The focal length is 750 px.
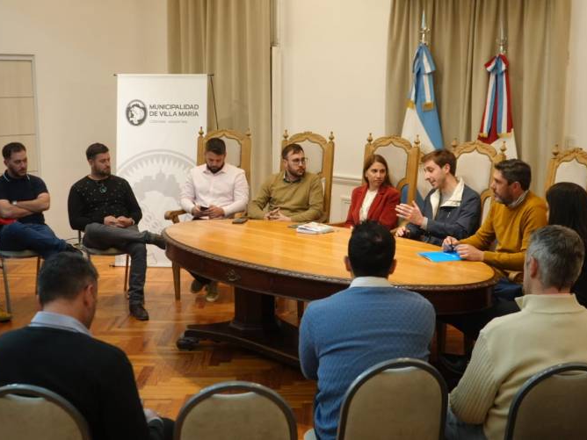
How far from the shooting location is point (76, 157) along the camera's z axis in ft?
25.3

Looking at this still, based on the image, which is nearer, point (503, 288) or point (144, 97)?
point (503, 288)

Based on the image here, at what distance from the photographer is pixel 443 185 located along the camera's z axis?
16.0ft

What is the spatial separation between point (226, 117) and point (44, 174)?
6.26ft

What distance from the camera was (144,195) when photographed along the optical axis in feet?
22.2

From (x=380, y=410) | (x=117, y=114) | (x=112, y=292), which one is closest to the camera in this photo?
(x=380, y=410)

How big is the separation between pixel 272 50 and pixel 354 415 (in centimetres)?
546

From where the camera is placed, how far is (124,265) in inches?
267

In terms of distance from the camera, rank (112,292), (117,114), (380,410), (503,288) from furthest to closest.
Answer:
(117,114)
(112,292)
(503,288)
(380,410)

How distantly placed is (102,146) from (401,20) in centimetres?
258

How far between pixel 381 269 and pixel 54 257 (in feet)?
3.42

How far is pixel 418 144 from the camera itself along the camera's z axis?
5.39 metres

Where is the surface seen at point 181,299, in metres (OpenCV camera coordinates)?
(-0.85, 0.60, 5.71)

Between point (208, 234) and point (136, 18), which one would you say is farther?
point (136, 18)

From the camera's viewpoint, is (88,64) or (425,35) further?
(88,64)

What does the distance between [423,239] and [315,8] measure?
2894mm

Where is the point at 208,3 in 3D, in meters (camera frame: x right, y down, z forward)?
(-0.82, -2.10, 7.29)

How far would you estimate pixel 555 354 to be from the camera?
89.1 inches

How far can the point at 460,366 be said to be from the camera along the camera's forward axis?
157 inches

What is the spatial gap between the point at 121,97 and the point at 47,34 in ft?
3.85

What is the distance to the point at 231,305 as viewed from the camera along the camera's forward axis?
5511mm

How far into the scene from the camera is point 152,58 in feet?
26.4

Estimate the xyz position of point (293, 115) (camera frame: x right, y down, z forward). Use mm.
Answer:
(4, -994, 7169)
